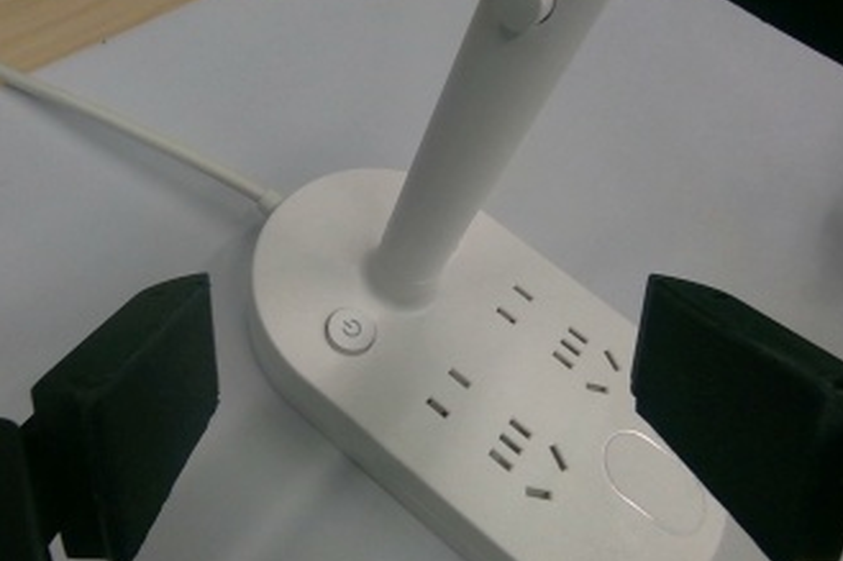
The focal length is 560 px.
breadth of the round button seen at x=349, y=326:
16 mm
